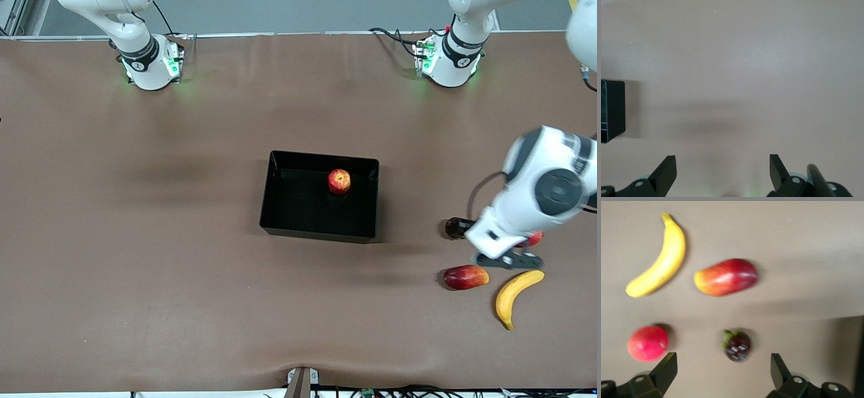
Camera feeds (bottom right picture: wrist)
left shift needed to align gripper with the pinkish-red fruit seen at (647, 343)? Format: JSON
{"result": true}
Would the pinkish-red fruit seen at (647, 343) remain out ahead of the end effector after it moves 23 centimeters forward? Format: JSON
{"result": false}
